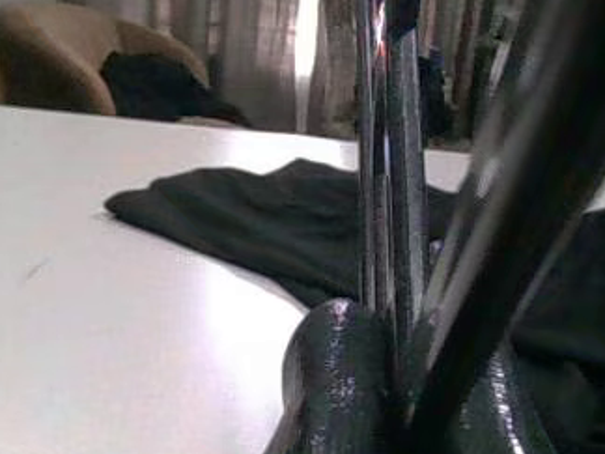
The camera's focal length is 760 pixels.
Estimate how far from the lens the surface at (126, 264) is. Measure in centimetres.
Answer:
Roughly 41.2 centimetres from the viewpoint.
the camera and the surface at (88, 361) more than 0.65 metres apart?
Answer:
No
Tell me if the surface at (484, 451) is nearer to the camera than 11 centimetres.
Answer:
Yes
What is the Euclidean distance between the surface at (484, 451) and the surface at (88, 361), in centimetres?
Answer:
My estimate is 26.9 centimetres.
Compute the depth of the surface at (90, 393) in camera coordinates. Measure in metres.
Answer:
0.287 metres or so.
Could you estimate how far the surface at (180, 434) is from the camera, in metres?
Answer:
About 0.267 metres.
